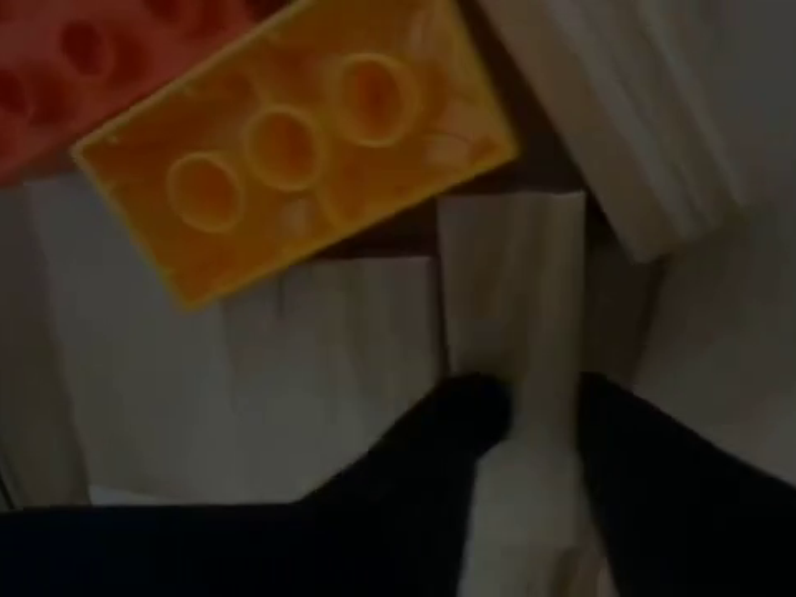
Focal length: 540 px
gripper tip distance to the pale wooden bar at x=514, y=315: 19 millimetres
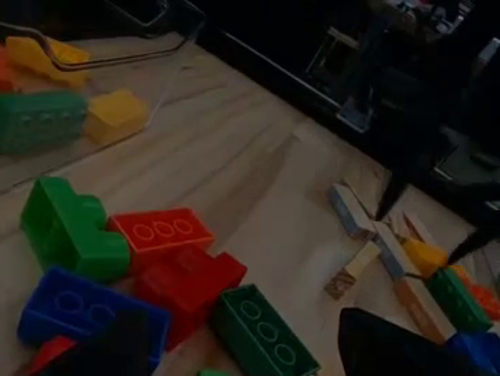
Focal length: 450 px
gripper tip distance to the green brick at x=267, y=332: 155 millimetres
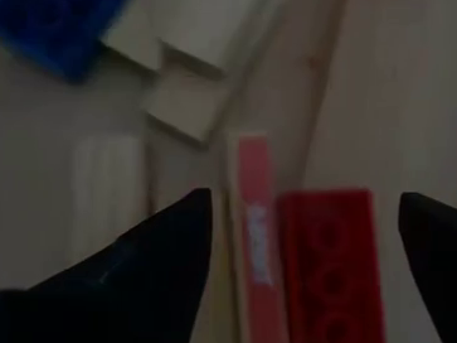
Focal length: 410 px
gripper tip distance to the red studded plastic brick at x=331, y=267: 33 millimetres
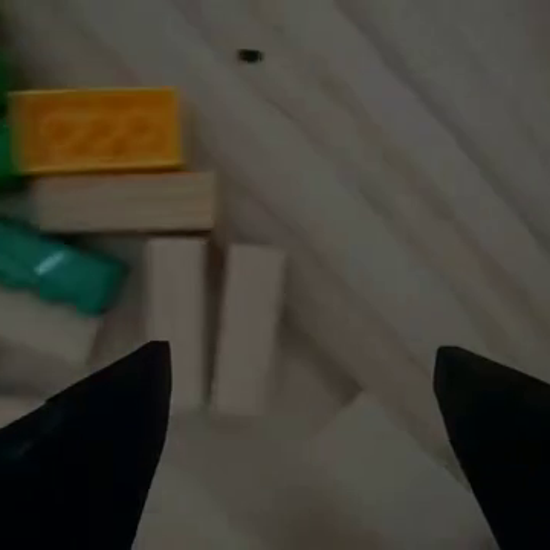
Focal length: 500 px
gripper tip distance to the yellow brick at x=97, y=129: 135 millimetres
